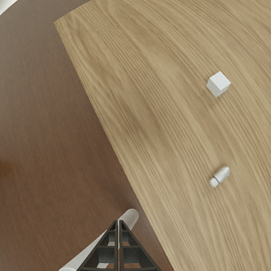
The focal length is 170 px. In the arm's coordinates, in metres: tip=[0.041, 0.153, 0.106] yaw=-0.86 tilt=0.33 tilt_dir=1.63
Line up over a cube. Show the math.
Cube: at (217, 84)
Going straight down, the gripper lands at: (145, 194)
Gap right in the picture ≈ 0.158 m
Gap up in the picture ≈ 0.211 m
Picture right, in the arm's axes = (cos(yaw), sin(yaw)) = (cos(-0.86), sin(-0.86)) = (0.652, -0.758)
Picture up, in the arm's axes = (-sin(yaw), cos(yaw)) = (0.758, 0.652)
Move = gap right × picture right + gap up × picture up = 0.158 × (0.652, -0.758) + 0.211 × (0.758, 0.652) = (0.263, 0.018) m
Target = tip + move = (0.041, 0.153) + (0.263, 0.018) = (0.304, 0.171) m
Length of the move = √(0.263² + 0.018²) = 0.264 m
Lined up before the move (within 0.02 m)? 0.264 ≥ 0.02, so no
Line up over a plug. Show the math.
Plug: at (219, 176)
Going straight down, the gripper lands at: (145, 194)
Gap right in the picture ≈ 0.143 m
Gap up in the picture ≈ 0.031 m
Picture right, in the arm's axes = (cos(yaw), sin(yaw)) = (cos(-0.86), sin(-0.86)) = (0.652, -0.758)
Picture up, in the arm's axes = (-sin(yaw), cos(yaw)) = (0.758, 0.652)
Move = gap right × picture right + gap up × picture up = 0.143 × (0.652, -0.758) + 0.031 × (0.758, 0.652) = (0.117, -0.088) m
Target = tip + move = (0.041, 0.153) + (0.117, -0.088) = (0.158, 0.065) m
Length of the move = √(0.117² + (-0.088)²) = 0.146 m
Lined up before the move (within 0.02 m)? 0.146 ≥ 0.02, so no
